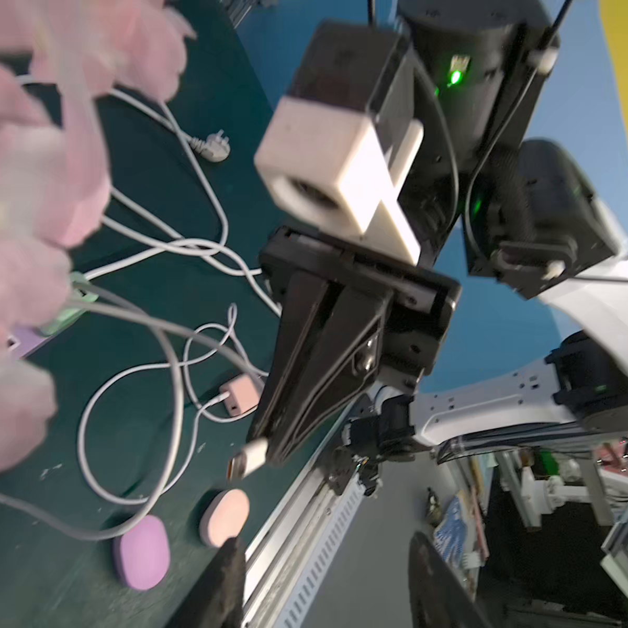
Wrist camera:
The segment joining the peach case seen at (224, 516) and the purple case seen at (141, 553) has a length of 8.7 centimeters.
Looking through the camera, the purple case seen at (141, 553) is about 32.0 centimeters away.
From the lens, the peach case seen at (224, 516) is about 38.6 centimeters away.
The physical width of the peach case seen at (224, 516) comes out to 4.8 centimeters.
